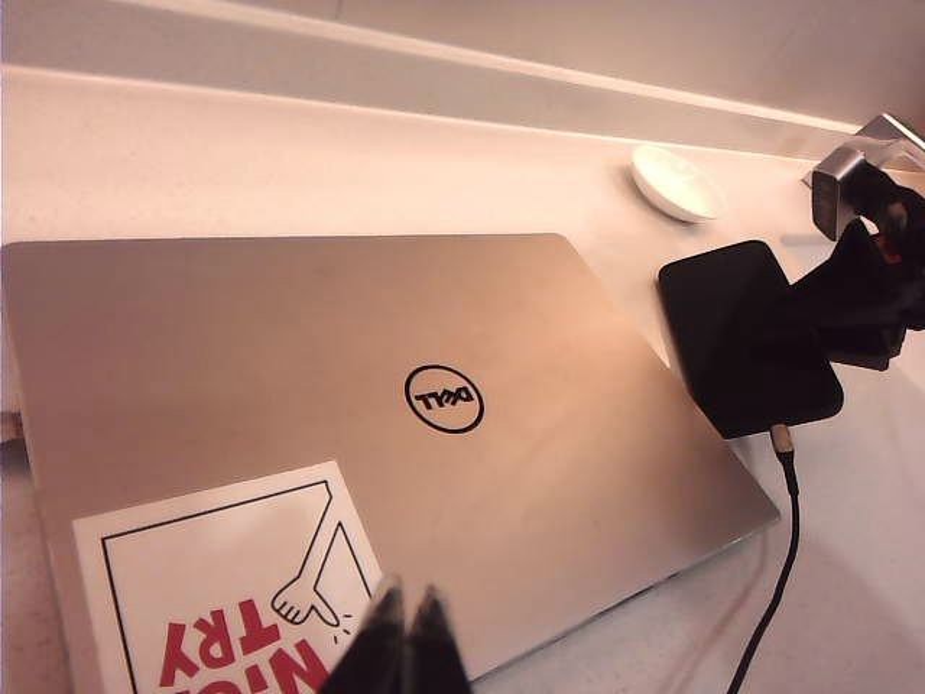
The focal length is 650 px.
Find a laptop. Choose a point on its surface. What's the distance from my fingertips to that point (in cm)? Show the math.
Where the fingertips would meet: pixel (410, 611), depth ~ 9.5 cm
Laptop: pixel (531, 470), depth ~ 30.2 cm
Forward = object depth - fingertip depth = 30.2 - 9.5 = 20.7 cm
Right of the fingertips ~ 3.5 cm
Down from the fingertips ~ 1.8 cm
Distance = sqrt(forward**2 + right**2 + down**2) = sqrt(20.7**2 + 3.5**2 + 1.8**2) = 21.1 cm
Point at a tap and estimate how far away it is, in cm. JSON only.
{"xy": [840, 180], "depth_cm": 44.0}
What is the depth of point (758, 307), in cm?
44.2
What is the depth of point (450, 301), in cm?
35.9
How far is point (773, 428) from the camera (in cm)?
39.6
